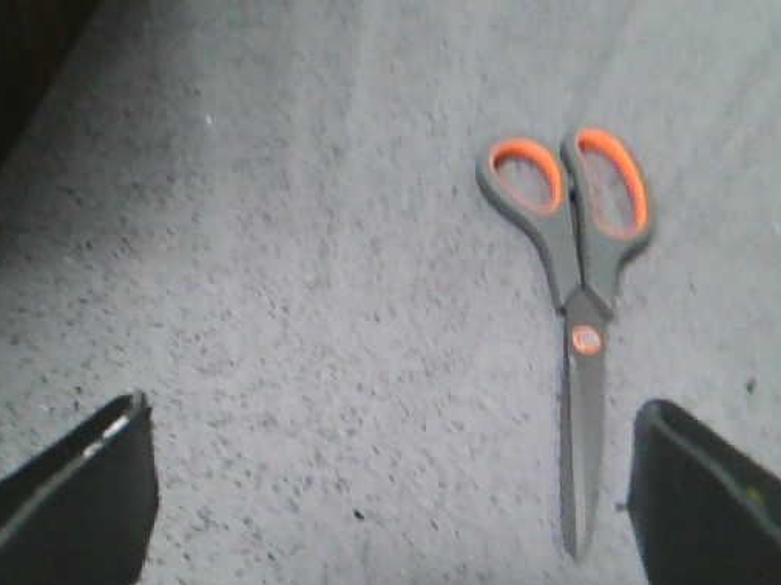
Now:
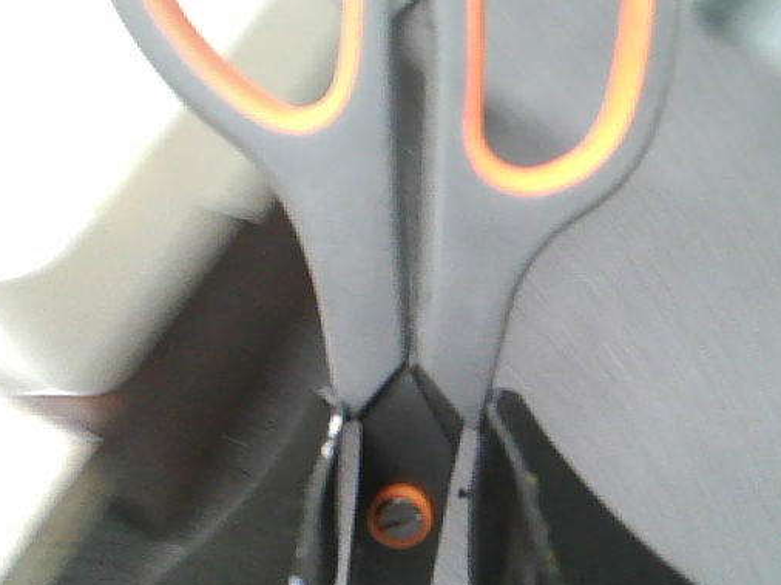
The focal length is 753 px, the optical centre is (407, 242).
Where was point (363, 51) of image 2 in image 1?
moved
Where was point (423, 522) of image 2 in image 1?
moved
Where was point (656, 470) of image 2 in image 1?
[535, 113]
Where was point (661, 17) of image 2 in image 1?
moved
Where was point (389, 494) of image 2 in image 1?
moved
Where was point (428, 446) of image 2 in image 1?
moved
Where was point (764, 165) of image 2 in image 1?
out of view
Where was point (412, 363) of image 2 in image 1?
moved
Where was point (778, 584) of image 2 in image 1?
[703, 176]
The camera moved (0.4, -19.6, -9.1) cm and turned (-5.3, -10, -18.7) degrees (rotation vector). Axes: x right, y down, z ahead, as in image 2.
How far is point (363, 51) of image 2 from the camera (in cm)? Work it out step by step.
In image 1: it moved, so can't triangulate
Depth ≈ 10.1 cm
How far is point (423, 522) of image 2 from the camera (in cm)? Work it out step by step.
In image 1: it moved, so can't triangulate
Depth ≈ 12.0 cm
